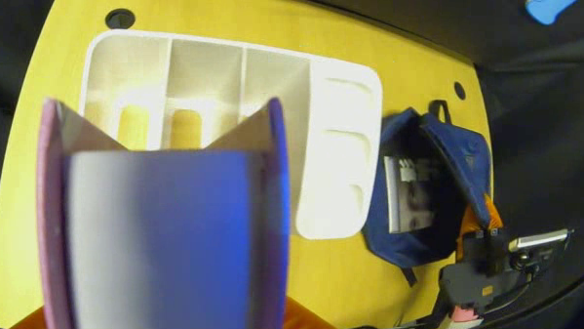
Tell me whether the spot at pixel 329,138 is closer to the camera than the spot at pixel 262,12. True or false? Answer: True
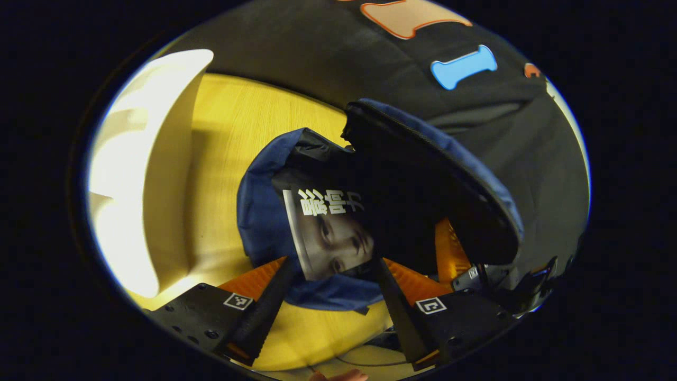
Tell me whether the spot at pixel 314,312 is closer to the camera than the spot at pixel 350,90. True or false? Answer: True
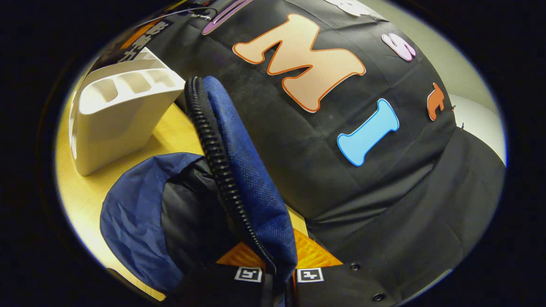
Tell me whether the spot at pixel 234,166 is closer to the camera than the spot at pixel 390,155. True or false? Answer: True
